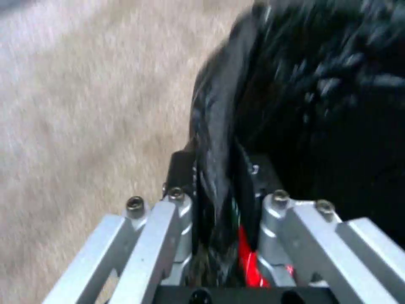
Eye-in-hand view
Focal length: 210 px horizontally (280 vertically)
Which has more distance from the camera: the black bag at (304, 109) or the spot at (65, 35)? Answer: the spot at (65, 35)
Between the black bag at (304, 109) and the spot at (173, 58), what's the distance? Report lengths in centimeters. Roughly is fine. Answer: about 31 cm
Find the depth of the spot at (16, 268). Report lengths in centimeters. Roughly is fine. Answer: about 28 cm
I need the actual distance from the spot at (16, 268) to the spot at (84, 133), not the on-screen one. Report lengths in centimeters. Roughly is fine. Answer: about 17 cm
Of the spot at (329, 28) and the spot at (84, 133), which is a longer way from the camera? Answer: the spot at (84, 133)
In the actual world, the spot at (65, 35) is how far from the spot at (89, 204)? Report lengths in centimeters. Roughly is fine. Answer: about 25 cm
What is the distance between the spot at (261, 13) and the spot at (329, 28), measured point to point? Report lengths in centimeters. Roughly is fine. Answer: about 6 cm
